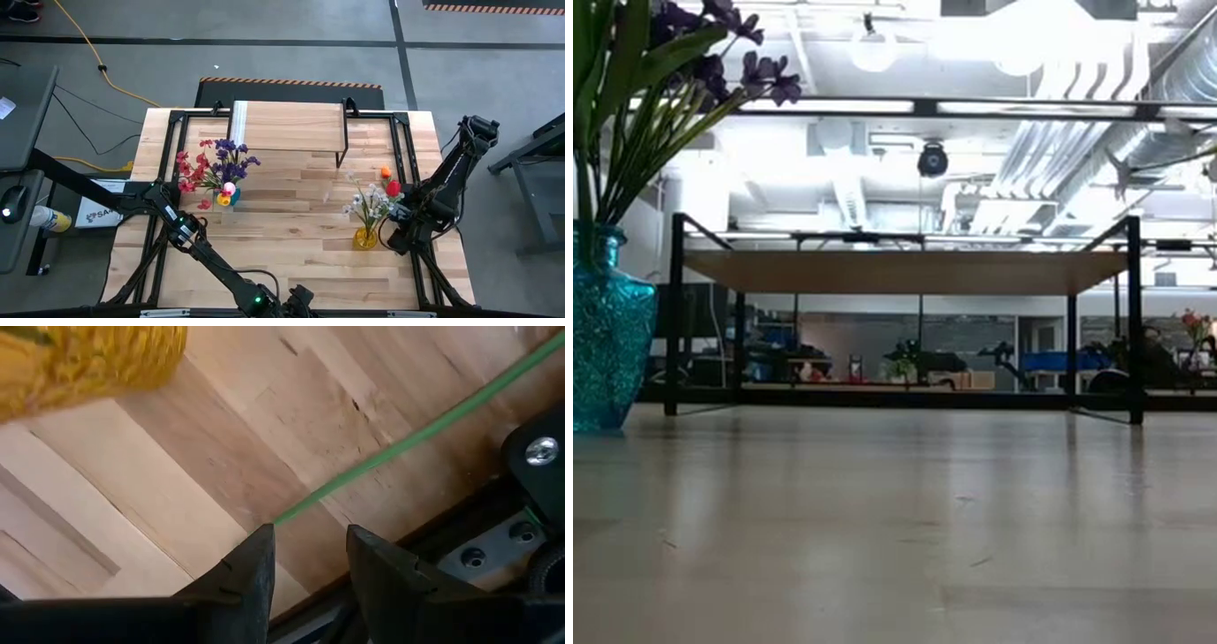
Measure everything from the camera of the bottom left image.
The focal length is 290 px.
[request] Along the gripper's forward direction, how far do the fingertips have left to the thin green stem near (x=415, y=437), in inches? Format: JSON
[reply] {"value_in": 1.3}
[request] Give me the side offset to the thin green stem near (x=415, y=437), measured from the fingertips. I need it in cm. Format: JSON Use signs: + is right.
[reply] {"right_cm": 4.6}
